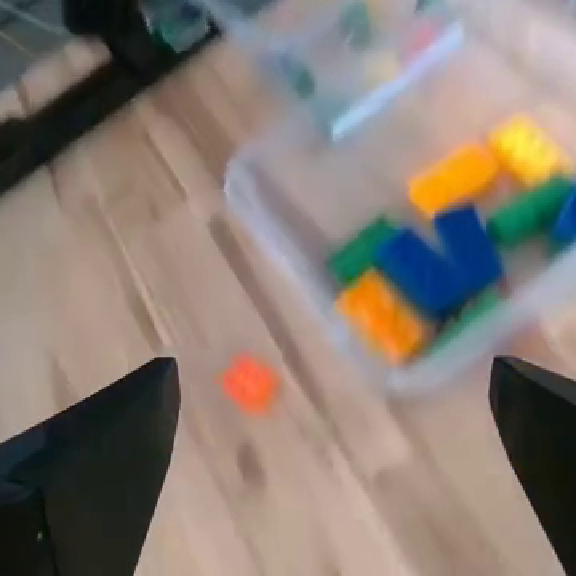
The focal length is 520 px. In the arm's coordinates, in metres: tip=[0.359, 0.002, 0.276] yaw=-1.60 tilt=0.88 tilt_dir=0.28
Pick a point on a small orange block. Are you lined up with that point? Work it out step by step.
Small orange block: at (389, 325)
Where the gripper would land if it went straight down: (452, 493)
Gap right in the picture ~ -0.029 m
Gap up in the picture ~ 0.118 m
Picture right, in the arm's axes = (cos(yaw), sin(yaw)) = (cos(-1.60), sin(-1.60)) = (-0.029, -1.000)
Picture up, in the arm's axes = (-sin(yaw), cos(yaw)) = (1.000, -0.029)
Move = gap right * picture right + gap up * picture up = -0.029 * (-0.029, -1.000) + 0.118 * (1.000, -0.029) = (0.119, 0.026) m
New position = tip + move = (0.359, 0.002) + (0.119, 0.026) = (0.478, 0.028) m
Length of the move = sqrt(0.119**2 + 0.026**2) = 0.122 m
Lined up (within 0.02 m)? 0.122 >= 0.02, so no
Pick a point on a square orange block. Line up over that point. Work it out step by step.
Square orange block: at (532, 157)
Where the gripper would land if it went straight down: (452, 493)
Gap right in the picture ~ 0.094 m
Gap up in the picture ~ 0.240 m
Picture right, in the arm's axes = (cos(yaw), sin(yaw)) = (cos(-1.60), sin(-1.60)) = (-0.029, -1.000)
Picture up, in the arm's axes = (-sin(yaw), cos(yaw)) = (1.000, -0.029)
Move = gap right * picture right + gap up * picture up = 0.094 * (-0.029, -1.000) + 0.240 * (1.000, -0.029) = (0.237, -0.101) m
New position = tip + move = (0.359, 0.002) + (0.237, -0.101) = (0.596, -0.099) m
Length of the move = sqrt(0.237**2 + (-0.101)**2) = 0.258 m
Lined up to begin with (within 0.02 m)? 0.258 >= 0.02, so no
